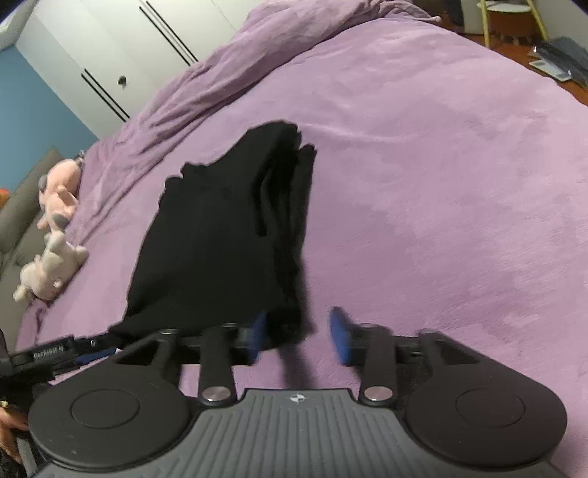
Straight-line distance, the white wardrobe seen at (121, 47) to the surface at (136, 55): 16.9 cm.
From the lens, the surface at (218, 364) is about 7.0 cm away.
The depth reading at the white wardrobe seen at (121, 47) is 134.9 cm.
